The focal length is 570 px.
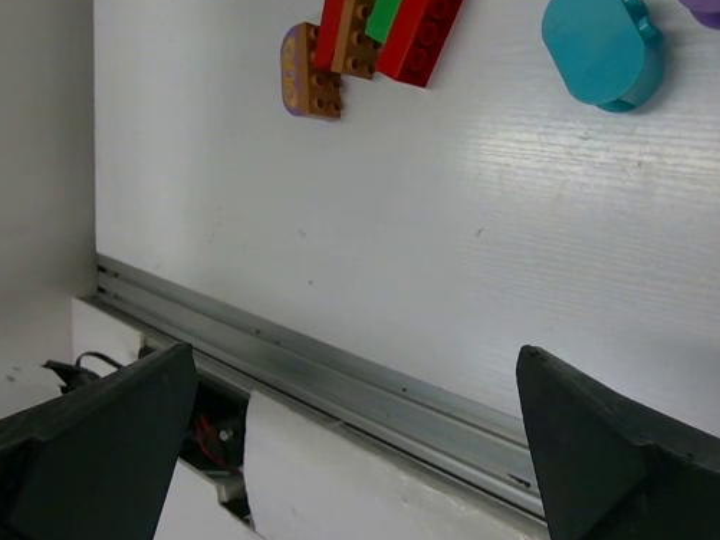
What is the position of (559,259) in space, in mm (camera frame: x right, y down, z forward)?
(113, -6, 316)

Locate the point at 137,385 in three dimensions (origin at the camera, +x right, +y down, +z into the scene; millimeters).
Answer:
(-45, 24, 115)

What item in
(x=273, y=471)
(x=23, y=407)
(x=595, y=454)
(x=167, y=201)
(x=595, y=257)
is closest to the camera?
(x=595, y=454)

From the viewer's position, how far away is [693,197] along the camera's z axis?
0.27m

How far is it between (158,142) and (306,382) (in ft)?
1.01

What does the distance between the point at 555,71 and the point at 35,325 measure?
2.352ft

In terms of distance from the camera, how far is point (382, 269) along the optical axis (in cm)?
40.7

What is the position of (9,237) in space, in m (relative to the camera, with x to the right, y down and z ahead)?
(-0.433, -0.040, 0.704)

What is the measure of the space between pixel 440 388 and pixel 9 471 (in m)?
0.33

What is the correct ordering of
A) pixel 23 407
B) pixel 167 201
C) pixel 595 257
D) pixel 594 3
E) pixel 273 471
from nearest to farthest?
1. pixel 594 3
2. pixel 595 257
3. pixel 23 407
4. pixel 273 471
5. pixel 167 201

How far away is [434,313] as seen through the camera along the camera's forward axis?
378mm

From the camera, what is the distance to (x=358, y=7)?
365 millimetres

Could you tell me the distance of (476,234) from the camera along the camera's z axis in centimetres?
35.2

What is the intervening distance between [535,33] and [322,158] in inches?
7.20

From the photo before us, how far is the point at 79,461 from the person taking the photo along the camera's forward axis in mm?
94

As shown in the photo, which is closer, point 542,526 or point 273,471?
point 542,526

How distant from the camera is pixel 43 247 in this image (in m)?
0.74

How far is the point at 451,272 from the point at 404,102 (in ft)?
0.39

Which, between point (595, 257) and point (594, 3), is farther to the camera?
point (595, 257)

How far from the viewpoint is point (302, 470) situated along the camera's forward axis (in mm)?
477

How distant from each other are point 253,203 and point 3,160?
15.24 inches

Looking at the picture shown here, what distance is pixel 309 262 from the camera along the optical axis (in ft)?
1.50

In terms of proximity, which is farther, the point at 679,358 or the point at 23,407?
the point at 23,407
